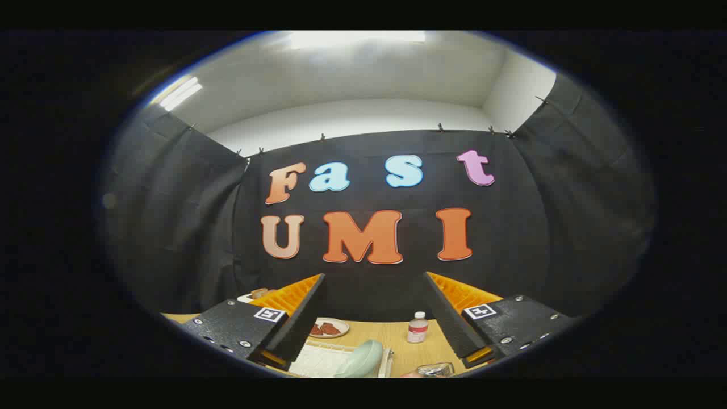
Query: From the camera's point of view, is the point at (291, 323) or the wooden table at (397, 335) farther away?
Result: wooden table at (397, 335)
Query: The point at (400, 326) or the point at (278, 254): which one is nearer the camera?
Result: point at (400, 326)
Query: I'd like the distance from the camera to the point at (279, 333). [centimetres] Leave out the unit.
Result: 5.5
Query: Of the two, the point at (423, 307) and the point at (312, 182), which is closest to the camera?
Result: point at (423, 307)
Query: 30 cm — is the point at (338, 271) closer than that to the camera? (Y/N)
Result: N
